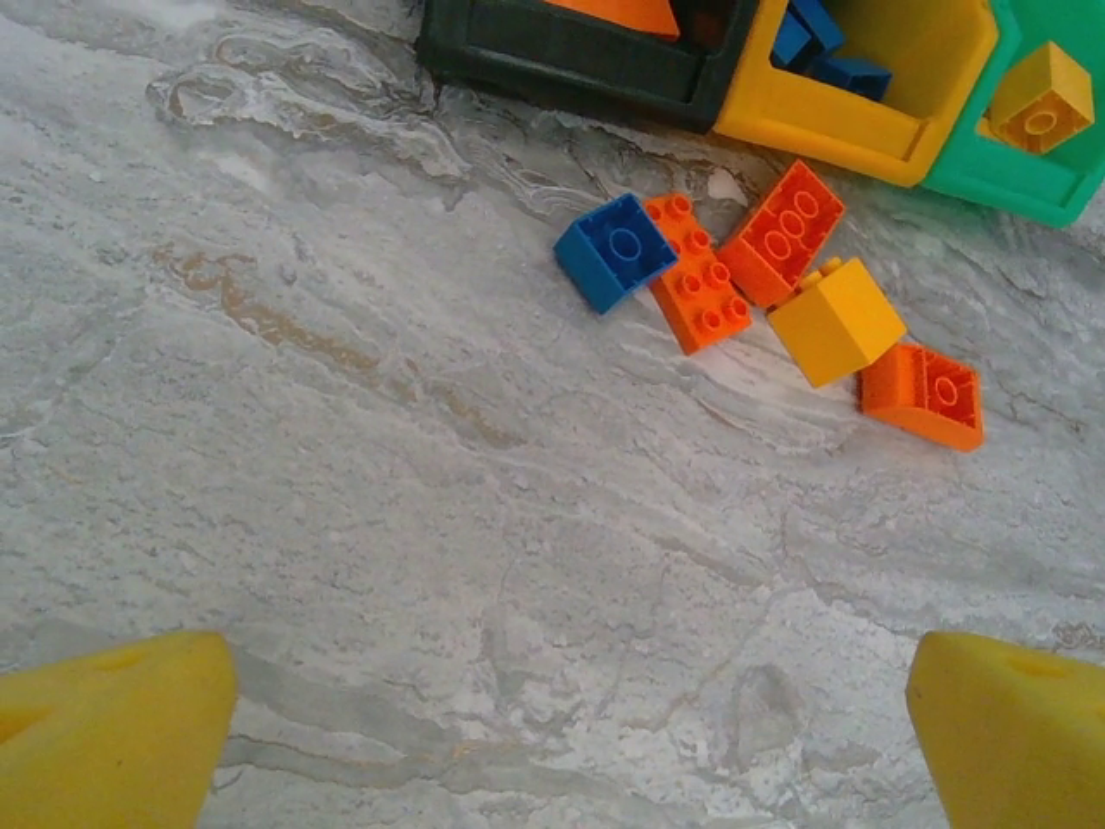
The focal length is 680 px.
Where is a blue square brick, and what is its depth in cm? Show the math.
Location: (612, 251)
Opposite edges: (572, 279), (653, 223)
Apparent size = √((653 - 572)² + (279 - 223)²) = 98 px
True size ≈ 3.7 cm
Distance = focal length · true size / apparent size = 680 · 3.7 / 98 = 25.7 cm
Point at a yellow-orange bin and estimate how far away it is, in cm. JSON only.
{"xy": [934, 44], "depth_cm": 30.6}
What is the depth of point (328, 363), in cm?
21.0
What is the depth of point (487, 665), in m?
0.202
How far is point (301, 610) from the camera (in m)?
0.186
